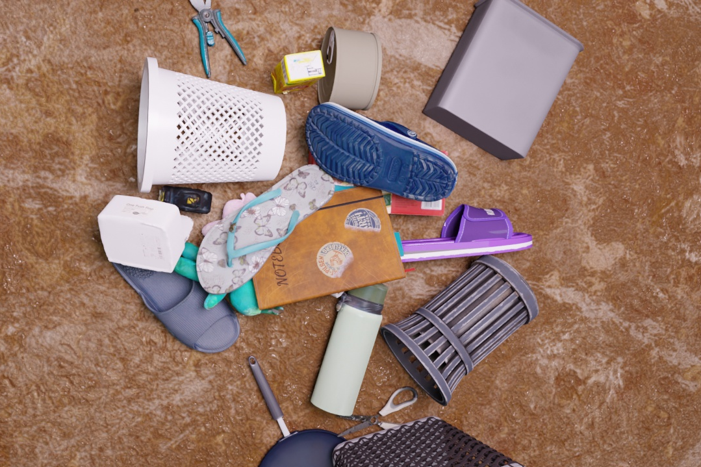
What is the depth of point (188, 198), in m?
0.933
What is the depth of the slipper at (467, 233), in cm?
103.8
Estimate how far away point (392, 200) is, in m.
0.991
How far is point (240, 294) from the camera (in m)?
0.907
